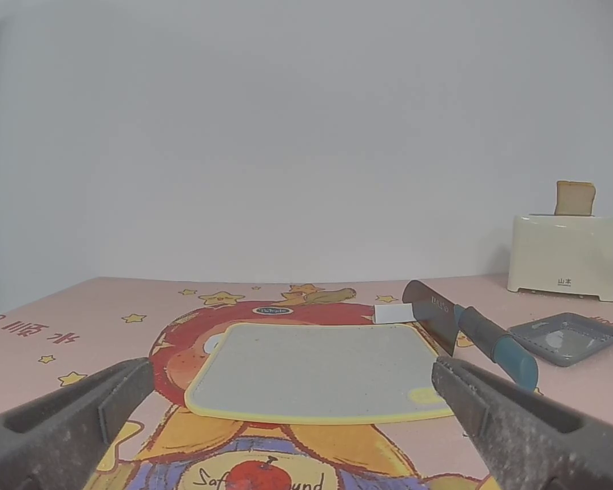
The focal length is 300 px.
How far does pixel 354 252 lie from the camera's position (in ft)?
2.215

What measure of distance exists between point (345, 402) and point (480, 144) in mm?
712

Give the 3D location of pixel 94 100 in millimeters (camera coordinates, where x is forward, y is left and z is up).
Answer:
(574, 522, 351)

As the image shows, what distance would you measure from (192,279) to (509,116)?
35.93 inches

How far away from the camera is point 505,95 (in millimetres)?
671

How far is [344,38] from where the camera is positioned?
2.021ft

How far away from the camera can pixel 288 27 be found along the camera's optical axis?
60.0 cm

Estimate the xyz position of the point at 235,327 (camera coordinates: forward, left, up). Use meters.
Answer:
(0.409, 0.098, -0.117)

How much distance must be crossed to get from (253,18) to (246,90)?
0.650 feet

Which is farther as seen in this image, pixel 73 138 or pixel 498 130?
pixel 498 130

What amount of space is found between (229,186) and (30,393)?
0.522 meters

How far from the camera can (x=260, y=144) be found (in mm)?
629

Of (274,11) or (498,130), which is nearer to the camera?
(274,11)

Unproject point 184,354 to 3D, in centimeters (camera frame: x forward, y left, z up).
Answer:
(32.4, 14.0, -13.0)

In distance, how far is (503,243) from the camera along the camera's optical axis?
0.713 meters

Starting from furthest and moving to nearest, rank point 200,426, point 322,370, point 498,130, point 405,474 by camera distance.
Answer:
point 498,130 → point 322,370 → point 200,426 → point 405,474

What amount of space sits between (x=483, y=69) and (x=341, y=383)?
32.92 inches

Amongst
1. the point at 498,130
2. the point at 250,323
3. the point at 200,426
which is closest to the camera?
the point at 200,426

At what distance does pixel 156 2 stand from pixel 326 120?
0.552 metres

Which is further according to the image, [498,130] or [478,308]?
[498,130]

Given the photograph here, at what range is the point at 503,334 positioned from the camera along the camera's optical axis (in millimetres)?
236

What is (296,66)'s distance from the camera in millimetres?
615

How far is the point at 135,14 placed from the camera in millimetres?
555
